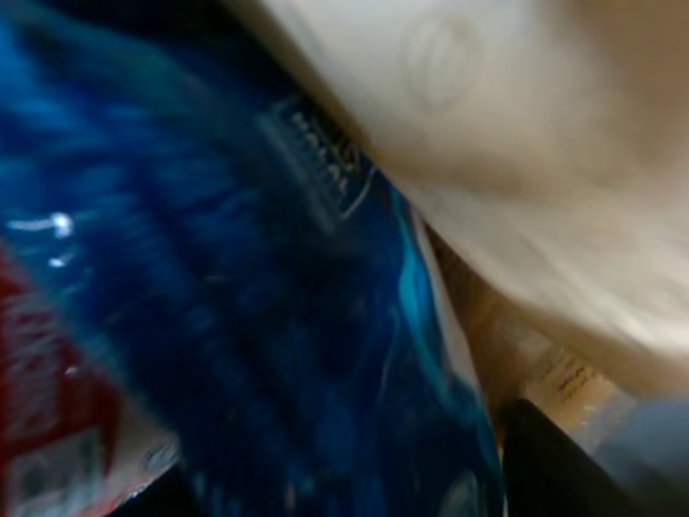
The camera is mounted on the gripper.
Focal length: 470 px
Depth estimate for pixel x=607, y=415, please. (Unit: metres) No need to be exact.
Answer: Estimated at 0.12 metres.
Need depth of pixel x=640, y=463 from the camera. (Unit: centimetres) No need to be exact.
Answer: Around 12 centimetres.
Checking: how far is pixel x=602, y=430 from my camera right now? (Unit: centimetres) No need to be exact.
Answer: About 12 centimetres.
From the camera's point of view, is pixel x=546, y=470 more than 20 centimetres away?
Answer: No.
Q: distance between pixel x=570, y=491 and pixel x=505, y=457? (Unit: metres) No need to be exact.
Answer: Looks like 0.01 metres.
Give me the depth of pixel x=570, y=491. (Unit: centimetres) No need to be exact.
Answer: I'd say 6 centimetres.
